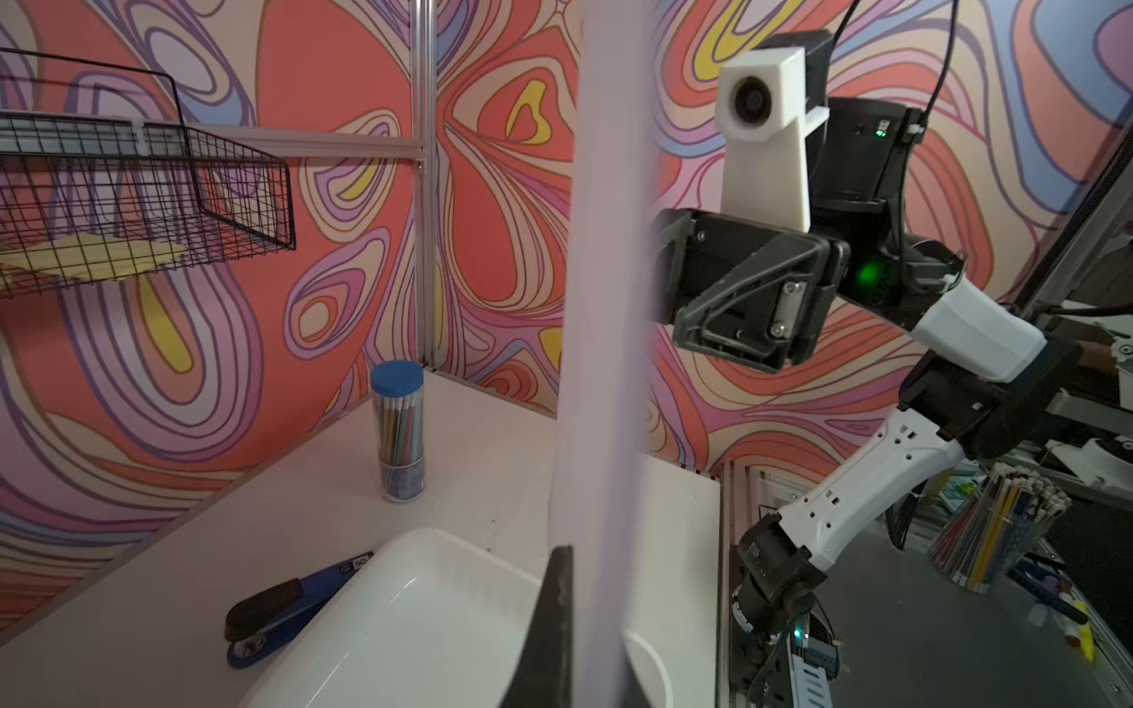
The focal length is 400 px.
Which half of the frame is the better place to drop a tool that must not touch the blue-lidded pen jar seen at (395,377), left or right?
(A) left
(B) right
(B) right
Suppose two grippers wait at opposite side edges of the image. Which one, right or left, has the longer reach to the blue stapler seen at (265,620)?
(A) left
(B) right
(B) right
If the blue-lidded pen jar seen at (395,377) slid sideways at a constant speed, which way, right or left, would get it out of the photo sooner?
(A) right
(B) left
(B) left
